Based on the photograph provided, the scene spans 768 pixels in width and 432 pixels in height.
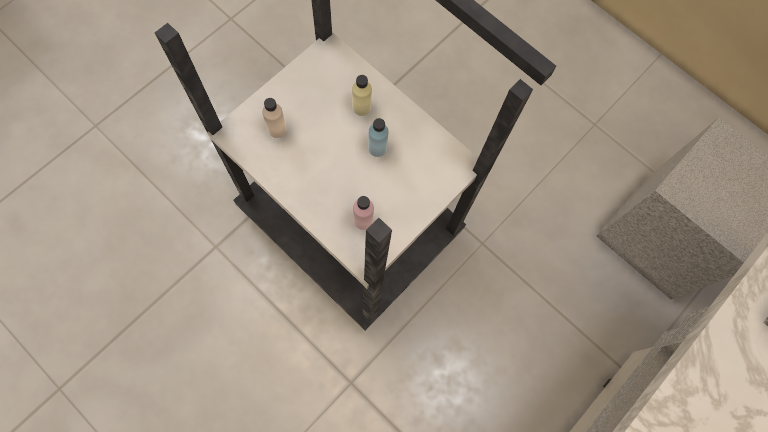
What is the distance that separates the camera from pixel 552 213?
2.019 meters

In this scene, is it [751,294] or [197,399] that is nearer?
[751,294]

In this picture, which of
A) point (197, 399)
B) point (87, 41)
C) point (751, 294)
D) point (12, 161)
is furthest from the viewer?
point (87, 41)

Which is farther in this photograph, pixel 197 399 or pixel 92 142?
pixel 92 142

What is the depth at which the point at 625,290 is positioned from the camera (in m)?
1.947

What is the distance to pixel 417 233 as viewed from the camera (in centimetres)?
137.2

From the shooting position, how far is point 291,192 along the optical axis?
4.565 feet

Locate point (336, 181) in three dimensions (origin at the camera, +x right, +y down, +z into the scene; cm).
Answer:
(-10.9, -7.9, 140.4)

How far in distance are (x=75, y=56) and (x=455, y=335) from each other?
1605mm

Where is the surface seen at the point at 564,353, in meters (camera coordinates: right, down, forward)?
(0.552, 0.420, 1.877)

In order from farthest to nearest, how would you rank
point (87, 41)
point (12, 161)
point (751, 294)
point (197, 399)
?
point (87, 41)
point (12, 161)
point (197, 399)
point (751, 294)

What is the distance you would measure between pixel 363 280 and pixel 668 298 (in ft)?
3.711

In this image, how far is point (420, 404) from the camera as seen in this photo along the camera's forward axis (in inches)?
71.40

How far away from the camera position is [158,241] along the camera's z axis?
6.358 feet

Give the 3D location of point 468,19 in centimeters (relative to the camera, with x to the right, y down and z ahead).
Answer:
(15.1, -35.0, 109.5)

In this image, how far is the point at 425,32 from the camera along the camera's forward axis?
87.39 inches

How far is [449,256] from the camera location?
6.429 feet

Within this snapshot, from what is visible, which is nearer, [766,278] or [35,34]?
[766,278]

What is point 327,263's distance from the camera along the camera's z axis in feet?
5.951

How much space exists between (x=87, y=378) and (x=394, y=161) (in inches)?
44.92

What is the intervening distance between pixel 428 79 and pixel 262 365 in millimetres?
1110

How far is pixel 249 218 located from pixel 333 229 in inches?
26.98

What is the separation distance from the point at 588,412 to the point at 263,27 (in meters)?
1.661
